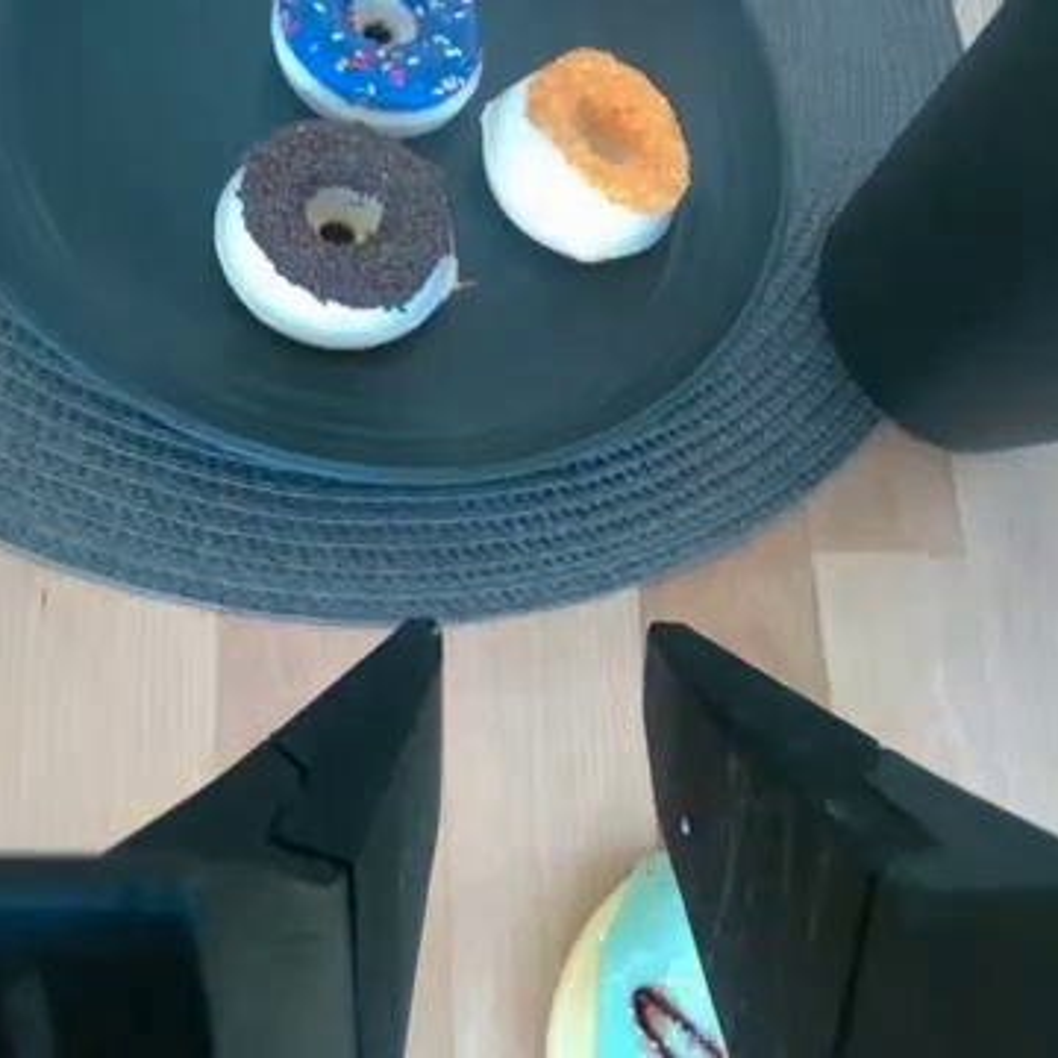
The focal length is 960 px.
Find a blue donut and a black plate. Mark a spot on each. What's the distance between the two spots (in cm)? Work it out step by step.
Blue donut: pixel (389, 54), depth ≈ 21.6 cm
Black plate: pixel (95, 104), depth ≈ 20.8 cm
Gap across the image ≈ 6.6 cm
Depth gap = 21.6 - 20.8 = 0.8 cm
Total distance = √(gap across the image² + depth gap²) = √(6.6² + 0.8²) = 6.6 cm
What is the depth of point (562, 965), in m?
0.191
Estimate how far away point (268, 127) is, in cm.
21.8
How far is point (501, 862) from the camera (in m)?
0.194
